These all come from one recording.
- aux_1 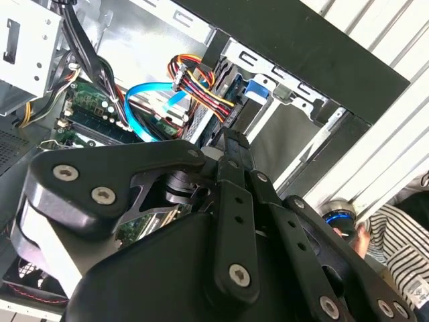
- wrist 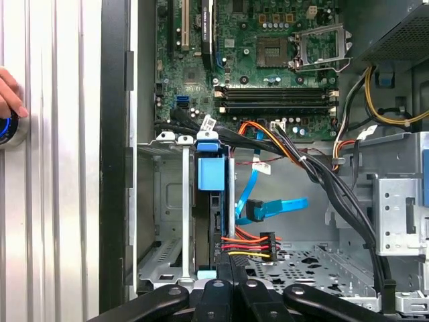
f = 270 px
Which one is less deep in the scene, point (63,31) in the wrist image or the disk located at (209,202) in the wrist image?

The disk located at (209,202) in the wrist image, I think.

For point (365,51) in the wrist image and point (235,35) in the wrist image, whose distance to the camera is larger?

Point (235,35) in the wrist image.

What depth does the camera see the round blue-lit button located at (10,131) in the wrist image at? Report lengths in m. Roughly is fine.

Its depth is about 0.36 m.

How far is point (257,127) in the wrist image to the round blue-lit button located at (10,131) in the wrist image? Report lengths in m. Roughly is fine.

Roughly 0.33 m.

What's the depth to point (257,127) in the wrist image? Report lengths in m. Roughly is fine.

0.32 m.

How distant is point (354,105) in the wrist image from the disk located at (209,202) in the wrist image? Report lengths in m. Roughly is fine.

Just about 0.27 m.

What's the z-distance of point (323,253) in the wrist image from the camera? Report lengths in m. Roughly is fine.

Estimated at 0.33 m.

